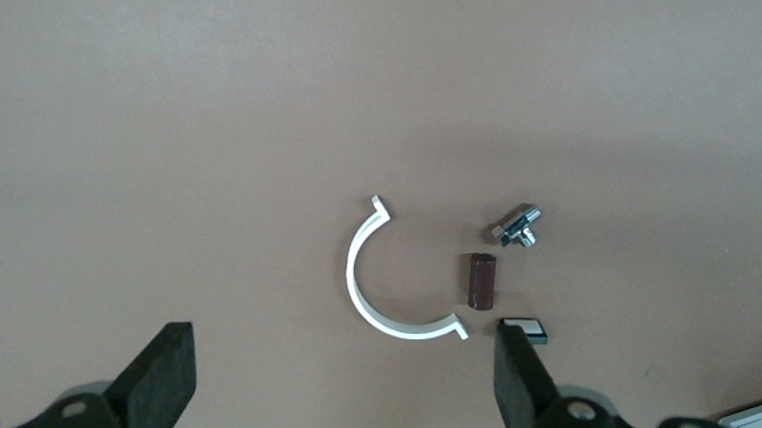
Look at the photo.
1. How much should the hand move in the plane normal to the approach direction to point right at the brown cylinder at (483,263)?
Right: 13.2 centimeters; down: 9.4 centimeters
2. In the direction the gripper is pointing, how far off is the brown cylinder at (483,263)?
Roughly 42.0 centimeters
